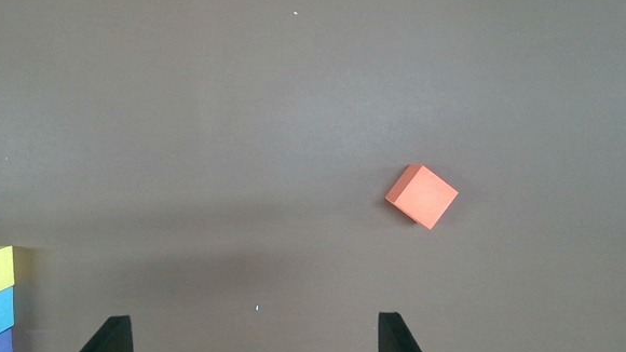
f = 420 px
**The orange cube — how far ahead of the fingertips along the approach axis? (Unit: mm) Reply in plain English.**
The remaining forward travel before the fingers are even with the orange cube is 373 mm.

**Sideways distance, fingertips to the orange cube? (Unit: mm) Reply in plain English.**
With respect to the gripper tips, the lateral displacement of the orange cube is 192 mm right.

